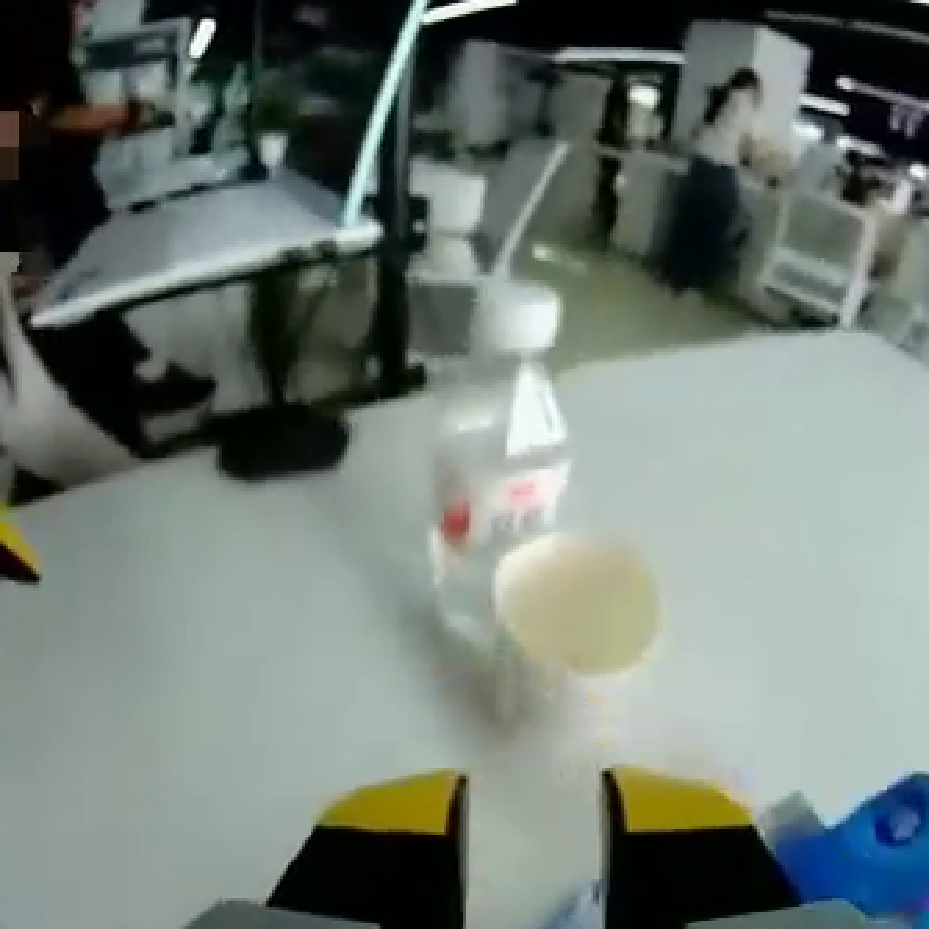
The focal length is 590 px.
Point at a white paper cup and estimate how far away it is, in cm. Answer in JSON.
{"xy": [578, 605], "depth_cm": 22.9}
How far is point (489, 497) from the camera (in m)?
0.235
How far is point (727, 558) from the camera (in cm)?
36.5
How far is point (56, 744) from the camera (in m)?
0.207
